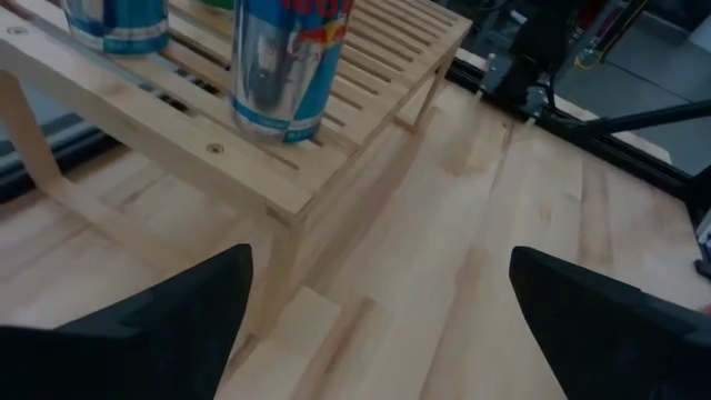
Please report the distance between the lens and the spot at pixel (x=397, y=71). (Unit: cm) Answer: 30.3 centimetres
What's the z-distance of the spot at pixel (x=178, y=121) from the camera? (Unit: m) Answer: 0.190 metres
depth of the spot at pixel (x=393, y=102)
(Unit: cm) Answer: 26.4 centimetres
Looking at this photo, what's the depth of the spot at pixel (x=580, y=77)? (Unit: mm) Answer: 3561 millimetres
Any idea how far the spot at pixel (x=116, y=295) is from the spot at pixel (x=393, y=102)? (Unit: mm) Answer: 264 millimetres
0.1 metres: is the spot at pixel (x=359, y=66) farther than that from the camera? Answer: Yes
